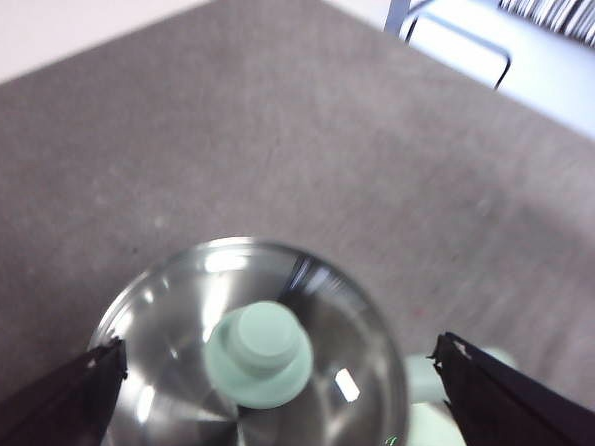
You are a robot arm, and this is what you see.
How far from the camera would you say the lid seen at (207, 290) is?
A: 26 centimetres
B: 44 centimetres
Answer: A
Work out how far left or right the lid seen at (207, 290) is from the claw.
A: 4 centimetres left
B: 4 centimetres right
Answer: A
